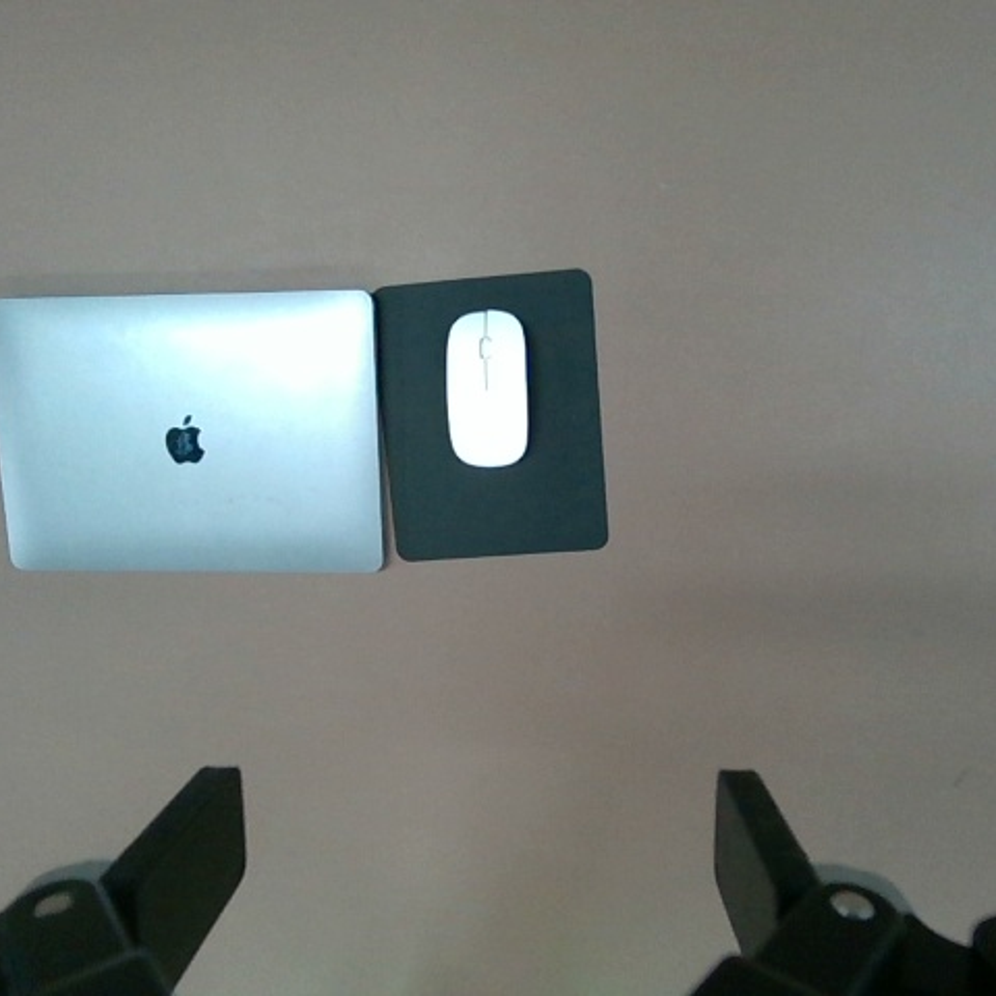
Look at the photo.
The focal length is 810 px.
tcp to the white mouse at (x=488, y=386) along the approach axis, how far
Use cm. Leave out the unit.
43.1
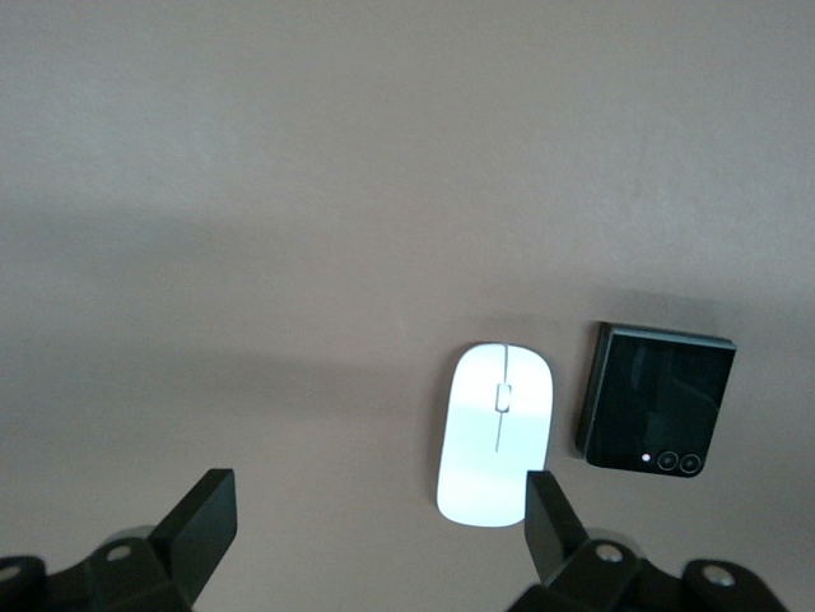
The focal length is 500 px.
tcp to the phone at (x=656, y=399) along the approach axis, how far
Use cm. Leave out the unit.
11.3
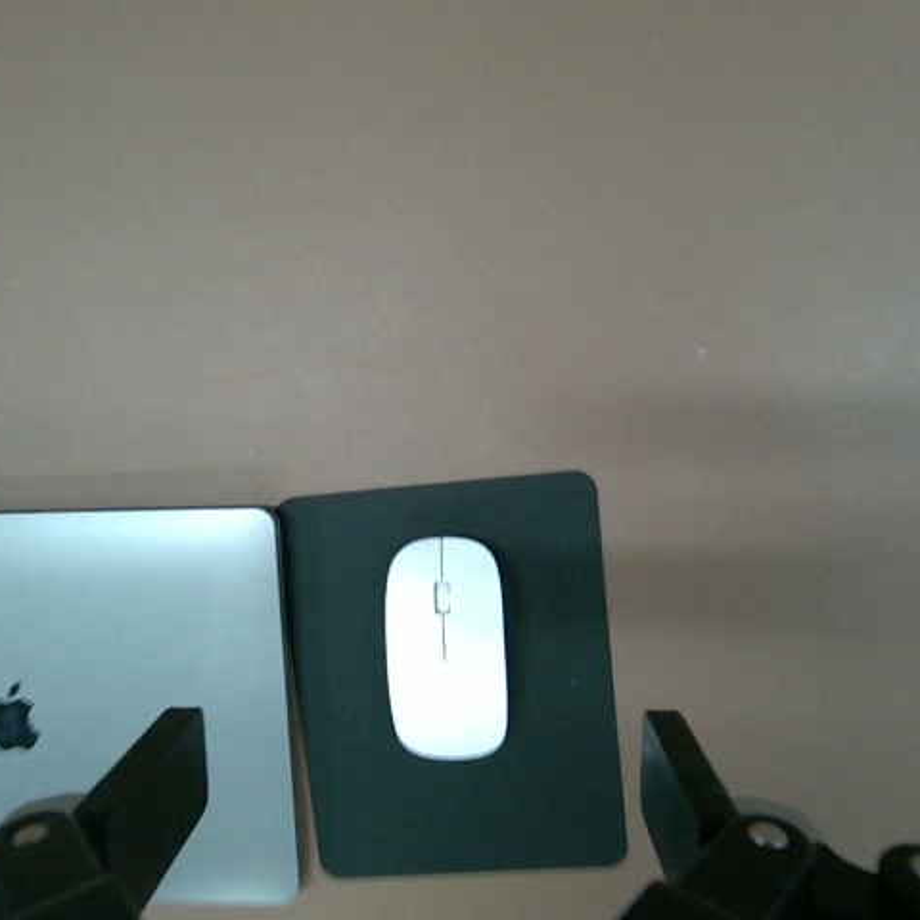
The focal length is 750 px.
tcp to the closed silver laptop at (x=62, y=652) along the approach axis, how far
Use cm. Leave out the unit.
21.5
